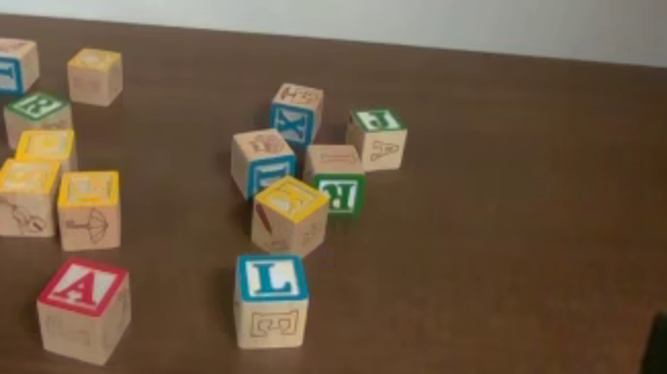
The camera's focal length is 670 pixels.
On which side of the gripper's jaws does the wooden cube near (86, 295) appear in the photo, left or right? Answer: left
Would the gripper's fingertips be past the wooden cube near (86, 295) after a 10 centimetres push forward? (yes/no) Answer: no
